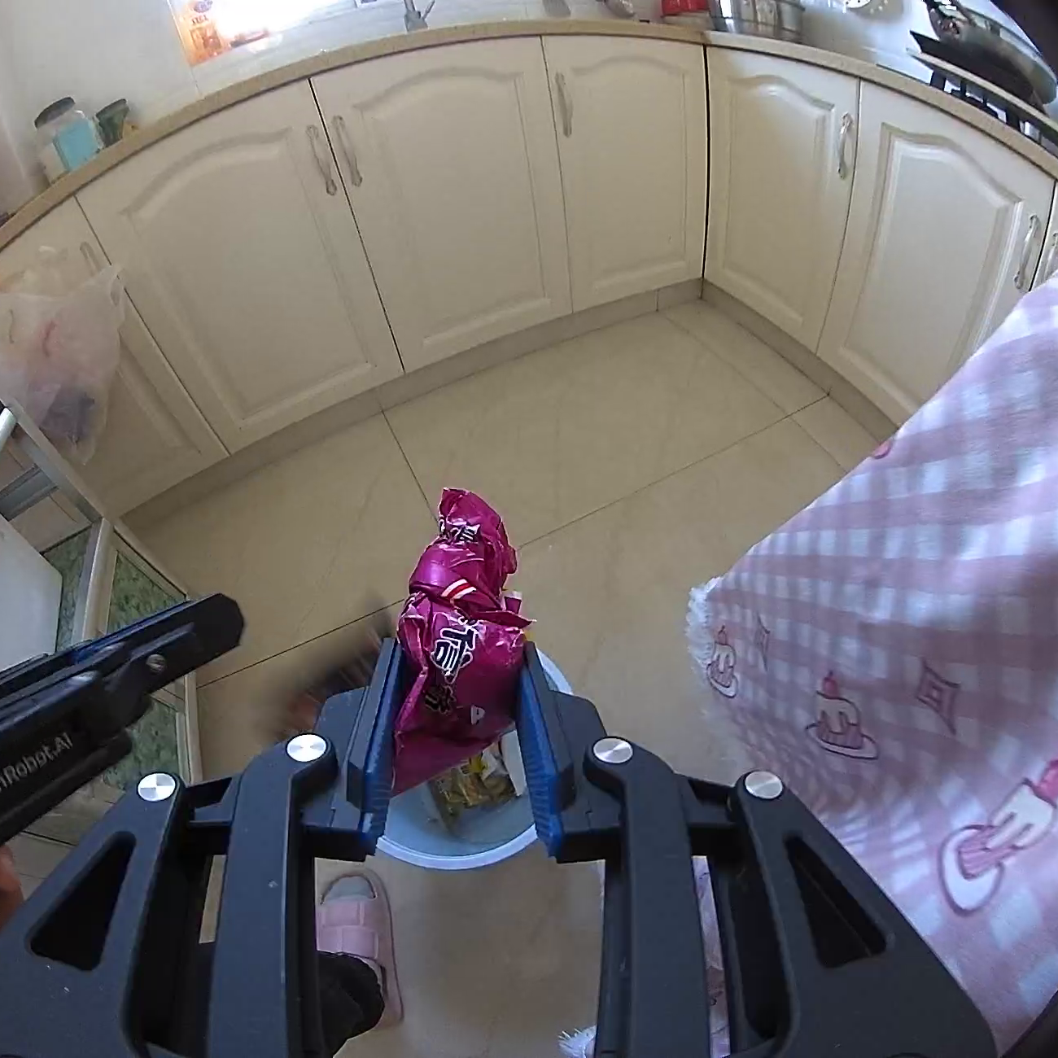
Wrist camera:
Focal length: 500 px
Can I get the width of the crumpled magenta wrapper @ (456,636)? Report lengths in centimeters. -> I'd estimate 3.0 cm.
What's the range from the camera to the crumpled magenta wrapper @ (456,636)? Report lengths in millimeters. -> The crumpled magenta wrapper @ (456,636) sits about 109 mm away.
